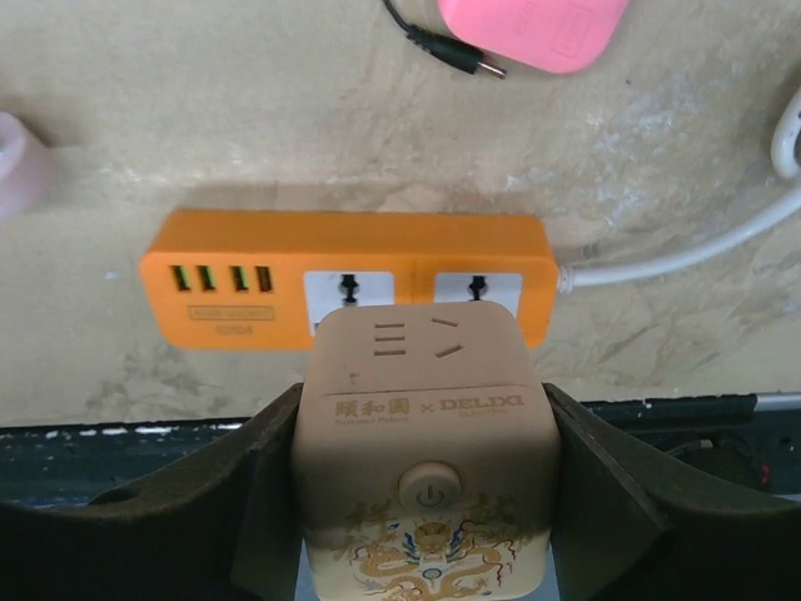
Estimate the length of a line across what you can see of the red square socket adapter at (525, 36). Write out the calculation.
Actual span ~ 5.0 cm
Edges: (457, 36), (611, 36)
Span in pixels = 611 - 457 = 154 px
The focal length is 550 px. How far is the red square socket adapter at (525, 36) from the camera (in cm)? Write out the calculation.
Distance = focal length * actual span / span in pixels = 550 * 5.0 / 154 = 17.9 cm
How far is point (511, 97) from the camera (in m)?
0.200
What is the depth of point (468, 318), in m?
0.143
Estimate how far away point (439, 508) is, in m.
0.115
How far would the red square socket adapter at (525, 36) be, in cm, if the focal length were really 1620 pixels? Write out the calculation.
Distance = focal length * actual span / span in pixels = 1620 * 5.0 / 154 = 52.6 cm
